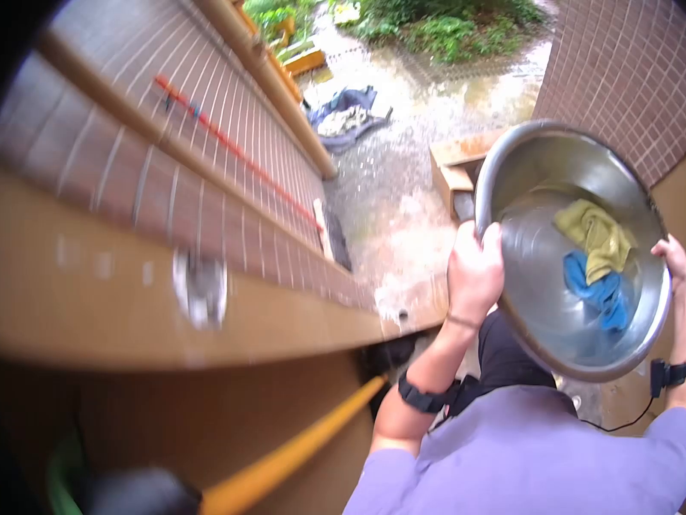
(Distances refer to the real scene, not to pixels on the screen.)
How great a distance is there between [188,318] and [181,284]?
3.8 cm

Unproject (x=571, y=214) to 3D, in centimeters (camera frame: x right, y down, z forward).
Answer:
(43.2, -9.1, 36.2)

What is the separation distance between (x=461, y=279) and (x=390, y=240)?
1.324 meters

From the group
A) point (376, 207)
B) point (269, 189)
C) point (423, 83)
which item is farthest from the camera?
point (423, 83)

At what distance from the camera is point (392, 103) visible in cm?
194.3

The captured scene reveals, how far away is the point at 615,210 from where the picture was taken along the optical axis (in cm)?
30.6

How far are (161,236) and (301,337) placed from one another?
32.6 centimetres

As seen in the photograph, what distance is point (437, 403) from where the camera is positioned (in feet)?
0.937

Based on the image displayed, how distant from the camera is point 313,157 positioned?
5.231ft

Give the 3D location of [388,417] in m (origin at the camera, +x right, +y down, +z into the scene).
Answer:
(0.058, 0.220, 0.313)

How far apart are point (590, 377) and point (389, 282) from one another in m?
1.301

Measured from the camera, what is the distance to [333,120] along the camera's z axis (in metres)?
1.942

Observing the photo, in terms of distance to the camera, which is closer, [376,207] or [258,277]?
[258,277]

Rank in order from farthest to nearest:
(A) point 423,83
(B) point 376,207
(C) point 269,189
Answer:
(A) point 423,83 → (B) point 376,207 → (C) point 269,189

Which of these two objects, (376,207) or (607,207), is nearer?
(607,207)

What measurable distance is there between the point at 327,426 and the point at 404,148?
175.8 centimetres

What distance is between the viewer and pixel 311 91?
2.380 meters

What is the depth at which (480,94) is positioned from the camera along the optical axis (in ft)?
5.767

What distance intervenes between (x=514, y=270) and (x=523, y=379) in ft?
0.873

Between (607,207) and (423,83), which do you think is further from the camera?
(423,83)

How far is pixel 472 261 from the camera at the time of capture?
0.879ft

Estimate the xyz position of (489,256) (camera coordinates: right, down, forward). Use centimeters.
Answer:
(16.1, -0.2, 26.0)

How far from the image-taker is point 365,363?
1374 mm
